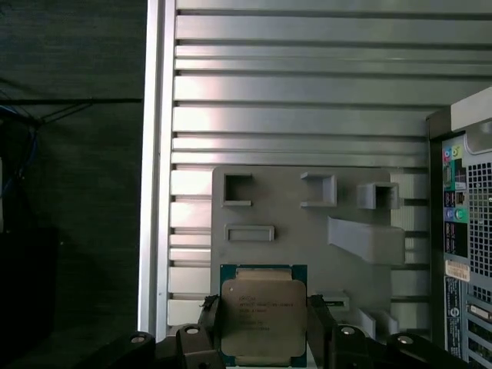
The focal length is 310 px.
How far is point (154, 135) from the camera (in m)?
0.381
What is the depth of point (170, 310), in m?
0.372
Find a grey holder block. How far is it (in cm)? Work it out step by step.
Position in the image: (377, 244)
Edges: (363, 259), (368, 223)
Size in pixels = √((368 - 363)² + (259 - 223)²) = 36 px
True size ≈ 2.9 cm
Depth = focal length · true size / size in pixels = 310 · 2.9 / 36 = 25.0 cm
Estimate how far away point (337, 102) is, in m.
0.382
